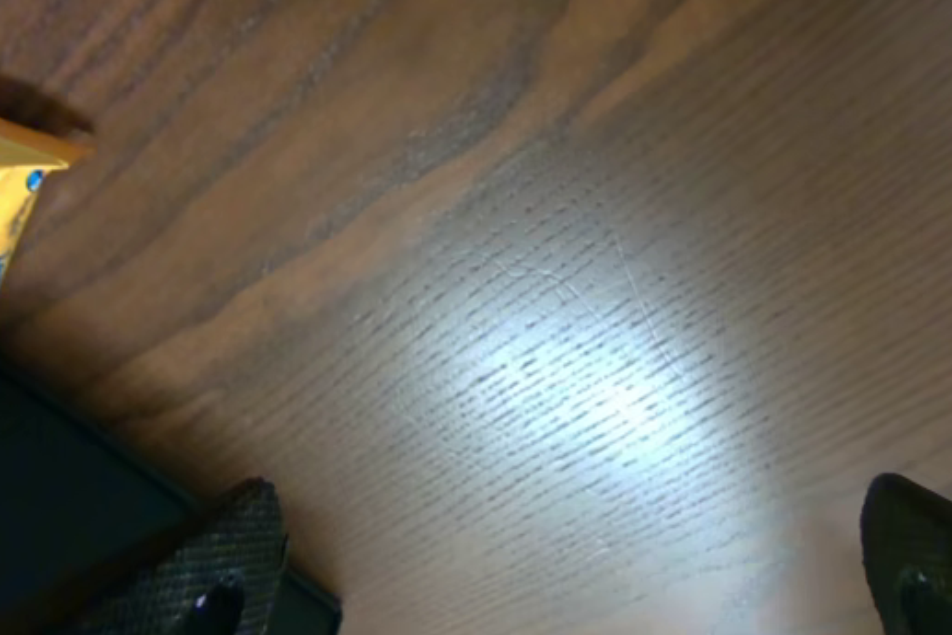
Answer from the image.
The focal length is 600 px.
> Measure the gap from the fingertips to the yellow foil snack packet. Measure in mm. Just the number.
152
